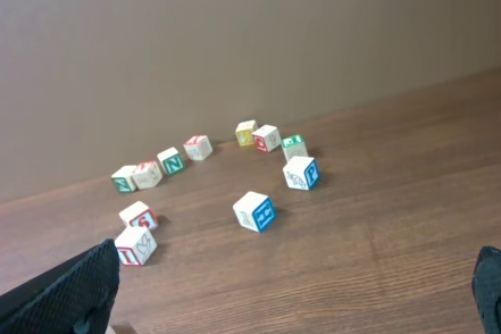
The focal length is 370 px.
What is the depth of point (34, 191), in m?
0.66
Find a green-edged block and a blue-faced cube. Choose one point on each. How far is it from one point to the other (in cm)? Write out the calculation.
Green-edged block: pixel (172, 163), depth ≈ 57.8 cm
Blue-faced cube: pixel (256, 214), depth ≈ 39.3 cm
Difference across the image ≈ 15.7 cm
Depth difference = 57.8 - 39.3 = 18.5 cm
Straight-line distance = √(difference across the image² + depth difference²) = √(15.7² + 18.5²) = 24.3 cm
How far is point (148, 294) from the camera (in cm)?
36.0
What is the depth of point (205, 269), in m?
0.37
